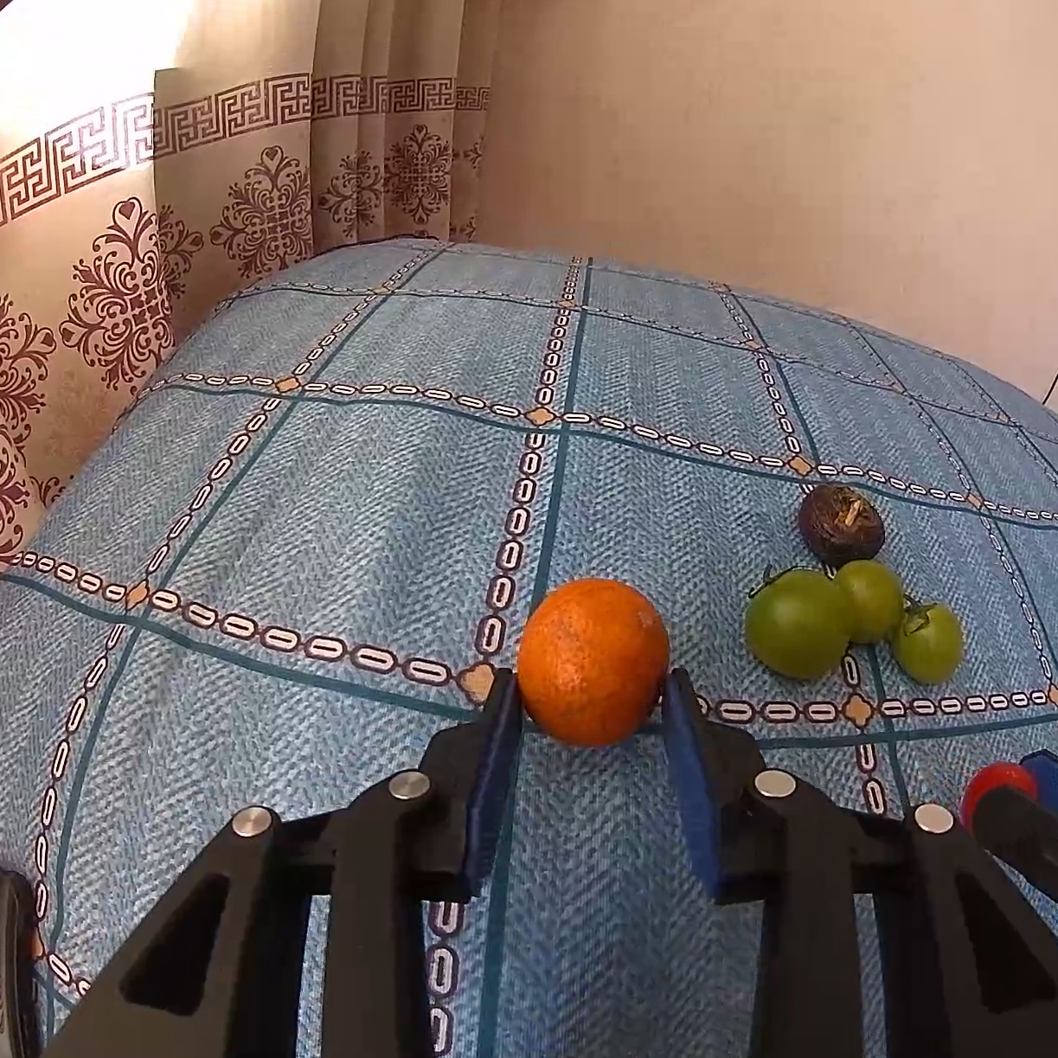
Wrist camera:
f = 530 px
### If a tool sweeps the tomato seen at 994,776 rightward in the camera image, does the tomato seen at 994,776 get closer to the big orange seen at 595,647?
no

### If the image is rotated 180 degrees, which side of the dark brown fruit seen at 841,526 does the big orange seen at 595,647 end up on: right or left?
right

